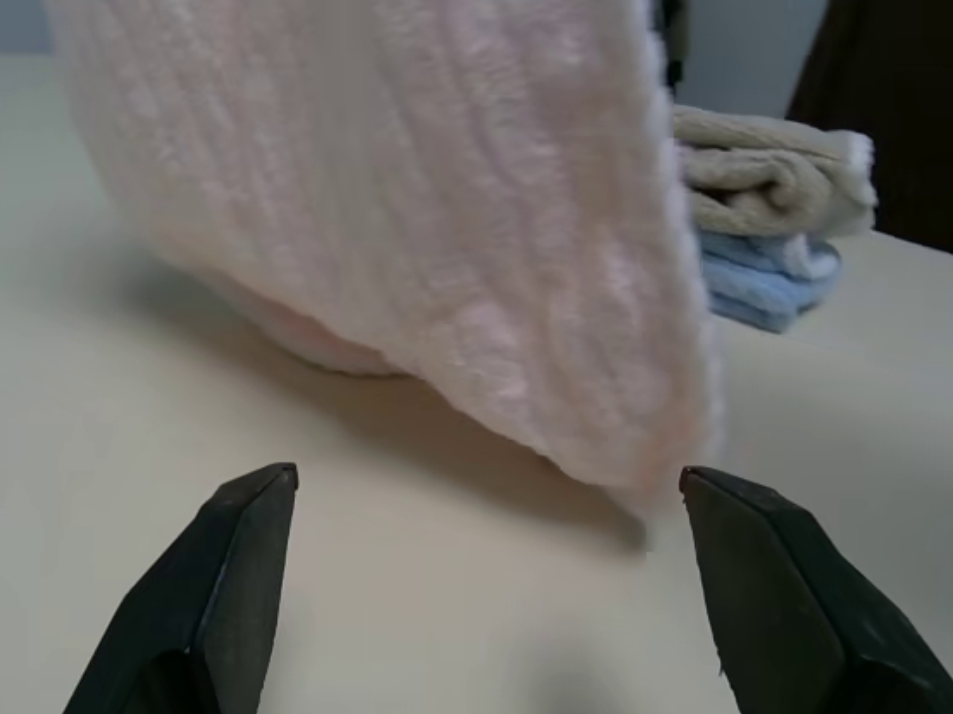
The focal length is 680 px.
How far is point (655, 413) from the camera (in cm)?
16.4
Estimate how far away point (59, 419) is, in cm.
21.1
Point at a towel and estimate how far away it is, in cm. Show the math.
Position in the image: (764, 176)
Opposite edges: (764, 235), (780, 120)
Apparent span = sqrt((780 - 764)^2 + (235 - 120)^2) = 116 px
True span: about 6.1 cm
Distance from the camera = focal length * true span / apparent span = 680 * 6.1 / 116 = 35.8 cm
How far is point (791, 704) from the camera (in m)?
0.082
